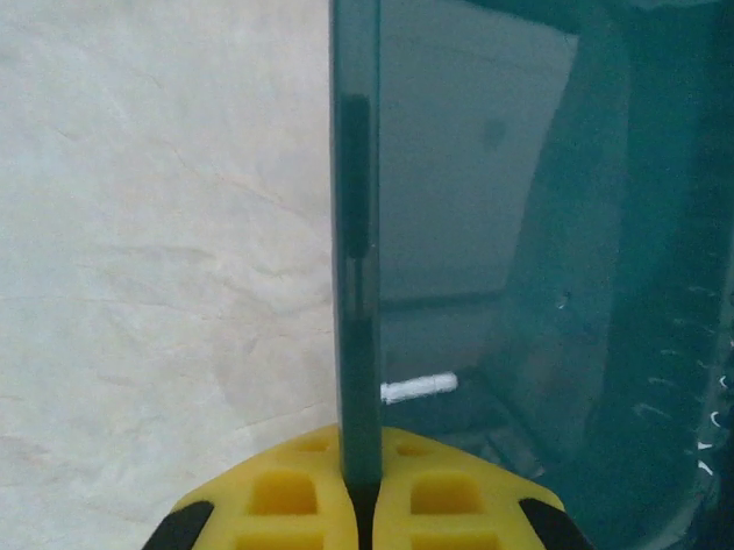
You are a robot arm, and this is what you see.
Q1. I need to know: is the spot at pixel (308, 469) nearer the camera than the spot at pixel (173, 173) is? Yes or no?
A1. Yes

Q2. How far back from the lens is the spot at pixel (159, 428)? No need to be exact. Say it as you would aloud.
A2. Two hundred eighty-two millimetres

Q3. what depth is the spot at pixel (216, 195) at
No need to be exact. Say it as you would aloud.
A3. Two hundred ninety-one millimetres

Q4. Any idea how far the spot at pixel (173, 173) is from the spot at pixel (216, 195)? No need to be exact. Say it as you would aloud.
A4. Thirty-one millimetres

